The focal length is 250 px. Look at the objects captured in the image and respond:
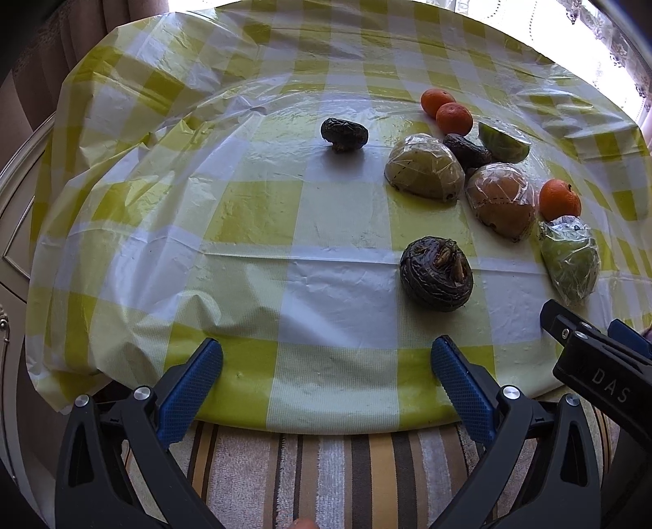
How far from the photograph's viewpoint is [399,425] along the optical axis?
92 millimetres

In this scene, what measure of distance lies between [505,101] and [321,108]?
1.209 ft

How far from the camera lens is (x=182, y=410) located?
6.6 cm

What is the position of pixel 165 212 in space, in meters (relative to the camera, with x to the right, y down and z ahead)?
(-0.115, -0.041, 0.148)

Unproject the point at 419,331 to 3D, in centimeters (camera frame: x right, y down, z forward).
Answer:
(4.6, 3.0, 11.8)

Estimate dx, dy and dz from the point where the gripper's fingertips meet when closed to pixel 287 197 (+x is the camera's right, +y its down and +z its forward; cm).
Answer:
(-2.6, -8.4, 3.0)

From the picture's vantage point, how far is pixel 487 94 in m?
0.299

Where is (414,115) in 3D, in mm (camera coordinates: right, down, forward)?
(95, -170, 227)

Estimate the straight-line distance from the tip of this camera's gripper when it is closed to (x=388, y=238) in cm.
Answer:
6.6

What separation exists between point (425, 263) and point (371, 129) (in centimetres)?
16.0

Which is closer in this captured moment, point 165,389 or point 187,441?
point 165,389

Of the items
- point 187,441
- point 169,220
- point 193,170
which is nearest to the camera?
point 187,441

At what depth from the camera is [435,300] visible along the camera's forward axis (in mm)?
109

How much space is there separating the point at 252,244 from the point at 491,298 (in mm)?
144

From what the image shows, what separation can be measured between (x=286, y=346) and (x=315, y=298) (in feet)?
0.092

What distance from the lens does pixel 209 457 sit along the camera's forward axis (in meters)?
0.085

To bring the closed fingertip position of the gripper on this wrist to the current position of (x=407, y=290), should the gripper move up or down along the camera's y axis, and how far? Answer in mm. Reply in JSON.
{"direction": "up", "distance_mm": 25}

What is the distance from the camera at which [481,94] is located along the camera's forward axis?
299mm

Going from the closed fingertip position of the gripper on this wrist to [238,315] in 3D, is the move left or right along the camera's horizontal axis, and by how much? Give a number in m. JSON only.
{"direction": "left", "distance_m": 0.043}

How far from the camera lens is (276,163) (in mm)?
180

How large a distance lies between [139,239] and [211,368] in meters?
0.100

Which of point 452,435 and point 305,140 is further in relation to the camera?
point 305,140

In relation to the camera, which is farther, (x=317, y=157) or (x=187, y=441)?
(x=317, y=157)

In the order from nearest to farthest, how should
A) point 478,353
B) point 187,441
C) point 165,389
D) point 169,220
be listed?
1. point 165,389
2. point 187,441
3. point 478,353
4. point 169,220

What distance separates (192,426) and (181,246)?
0.101 meters

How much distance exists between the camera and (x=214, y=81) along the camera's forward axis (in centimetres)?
27.5

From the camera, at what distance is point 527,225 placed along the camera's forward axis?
0.134 metres
